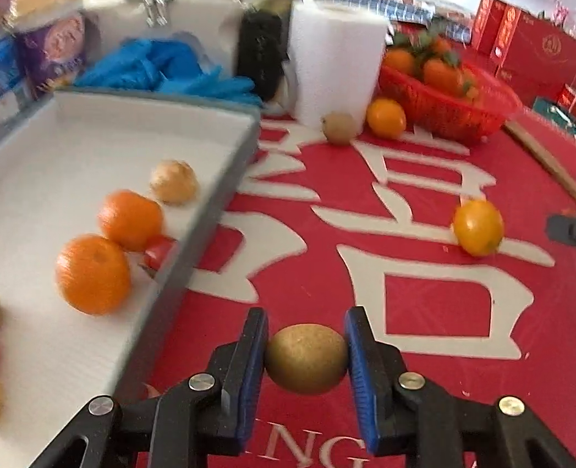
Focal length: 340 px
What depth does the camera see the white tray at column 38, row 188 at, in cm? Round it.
Roughly 20 centimetres
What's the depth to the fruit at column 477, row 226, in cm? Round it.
Roughly 18 centimetres
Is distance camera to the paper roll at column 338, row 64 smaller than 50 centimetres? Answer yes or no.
Yes
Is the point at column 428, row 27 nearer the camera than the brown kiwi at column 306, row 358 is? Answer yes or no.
No
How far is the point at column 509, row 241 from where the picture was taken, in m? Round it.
Roughly 0.21 metres
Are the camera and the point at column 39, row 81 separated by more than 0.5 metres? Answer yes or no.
No
